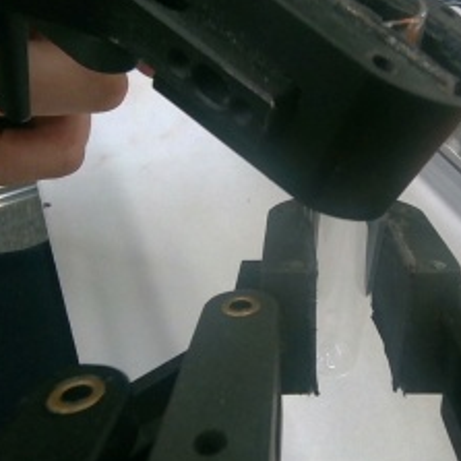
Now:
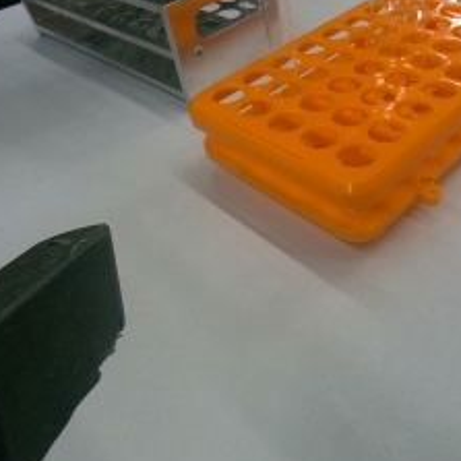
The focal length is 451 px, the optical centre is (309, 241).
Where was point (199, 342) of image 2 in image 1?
out of view
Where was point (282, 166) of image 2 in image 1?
out of view
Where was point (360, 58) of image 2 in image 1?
out of view
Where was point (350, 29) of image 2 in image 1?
out of view
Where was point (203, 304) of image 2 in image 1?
out of view
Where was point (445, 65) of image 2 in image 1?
out of view
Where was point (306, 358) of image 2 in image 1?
out of view
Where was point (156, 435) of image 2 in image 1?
out of view
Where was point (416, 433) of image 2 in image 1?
out of view
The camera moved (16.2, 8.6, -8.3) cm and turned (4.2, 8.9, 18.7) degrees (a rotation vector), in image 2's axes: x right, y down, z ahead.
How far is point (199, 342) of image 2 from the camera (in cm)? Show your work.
Same point in image 1: out of view, so can't triangulate
Depth by eye ≈ 19.8 cm
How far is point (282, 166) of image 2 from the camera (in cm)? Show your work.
Same point in image 1: out of view, so can't triangulate
Depth by eye ≈ 20.9 cm
